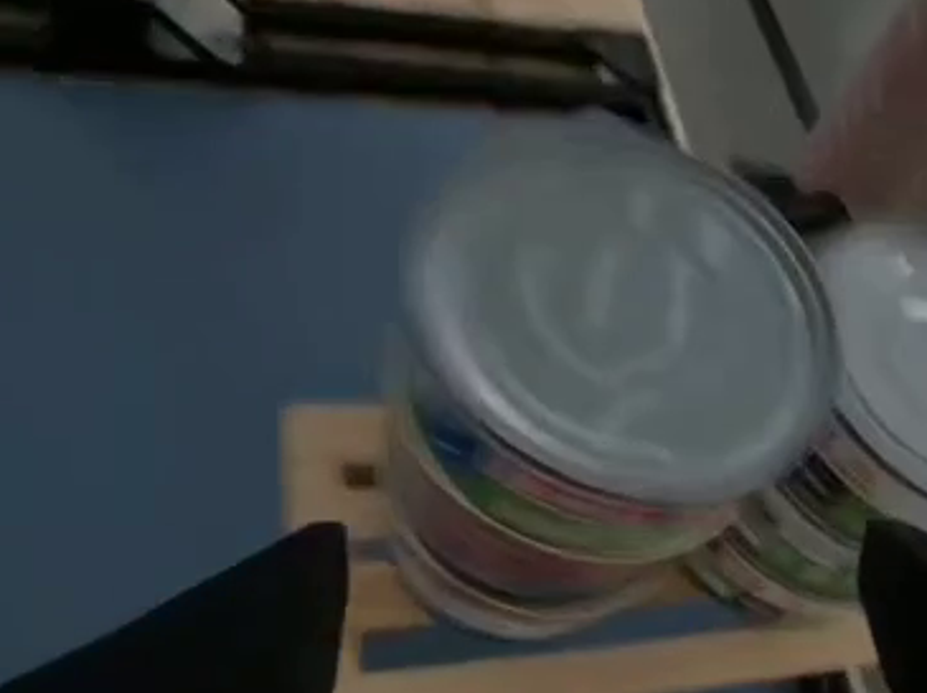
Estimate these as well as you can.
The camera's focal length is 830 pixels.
For alignment with the silver lid at pixel (618, 316), how much vertical motion in the tool frame does the gripper need? Tell me briefly.
0.7 inches up.

Distance the end effector must still advance to draw even with the silver lid at pixel (618, 316)? Tell me briefly.
Approx. 2.4 inches.

How far laterally do the gripper fingers have to travel to be aligned with the silver lid at pixel (618, 316)? Tell me briefly.
From here, 0.3 inches to the right.

